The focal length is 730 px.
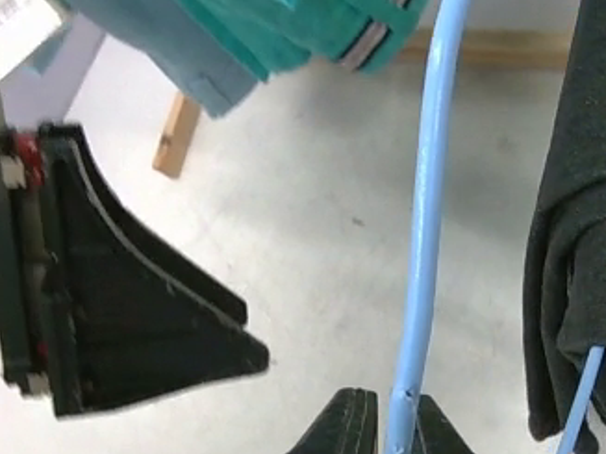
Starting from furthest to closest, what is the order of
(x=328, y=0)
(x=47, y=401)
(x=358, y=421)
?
(x=47, y=401) > (x=328, y=0) > (x=358, y=421)

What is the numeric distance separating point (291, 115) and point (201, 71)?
0.571 ft

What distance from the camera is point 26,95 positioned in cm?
79.8

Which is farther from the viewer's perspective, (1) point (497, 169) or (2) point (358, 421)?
(1) point (497, 169)

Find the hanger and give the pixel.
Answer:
[430,138]

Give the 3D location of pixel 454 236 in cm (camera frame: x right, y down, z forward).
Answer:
(11.3, 0.7, 53.5)

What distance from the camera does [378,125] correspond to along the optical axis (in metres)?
0.60

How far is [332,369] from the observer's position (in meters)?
0.55

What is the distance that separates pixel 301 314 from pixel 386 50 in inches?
8.99

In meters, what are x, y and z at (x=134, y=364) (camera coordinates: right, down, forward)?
(-0.065, 0.054, 0.291)

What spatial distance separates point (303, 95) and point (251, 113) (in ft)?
0.18

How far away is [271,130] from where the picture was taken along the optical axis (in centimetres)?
65.8

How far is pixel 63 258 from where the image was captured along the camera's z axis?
273 mm

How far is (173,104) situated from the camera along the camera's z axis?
0.70 meters

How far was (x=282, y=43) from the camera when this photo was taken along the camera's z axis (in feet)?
1.42

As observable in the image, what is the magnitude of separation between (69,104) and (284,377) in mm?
430

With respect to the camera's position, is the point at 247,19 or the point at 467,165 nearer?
the point at 247,19

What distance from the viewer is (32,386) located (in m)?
0.28
